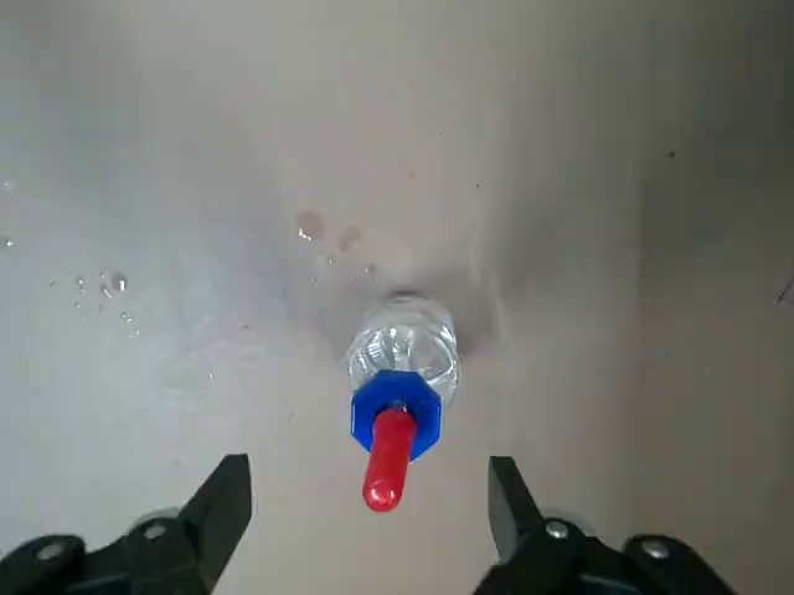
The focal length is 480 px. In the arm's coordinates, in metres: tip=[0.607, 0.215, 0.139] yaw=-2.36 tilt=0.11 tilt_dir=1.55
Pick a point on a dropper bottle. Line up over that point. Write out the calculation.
Dropper bottle: at (400, 384)
Going straight down, the gripper lands at: (372, 467)
Error right in the picture ≈ 0.006 m
Error up in the picture ≈ 0.016 m
Picture right, in the arm's axes = (cos(yaw), sin(yaw)) = (cos(-2.36), sin(-2.36)) = (-0.710, -0.704)
Picture up, in the arm's axes = (-sin(yaw), cos(yaw)) = (0.704, -0.710)
Move = error right × picture right + error up × picture up = 0.006 × (-0.710, -0.704) + 0.016 × (0.704, -0.710) = (0.007, -0.016) m
New position = tip + move = (0.607, 0.215) + (0.007, -0.016) = (0.614, 0.199) m
Distance to move = √(0.007² + (-0.016)²) = 0.017 m
Already lined up (within 0.02 m)? 0.017 < 0.02, so yes
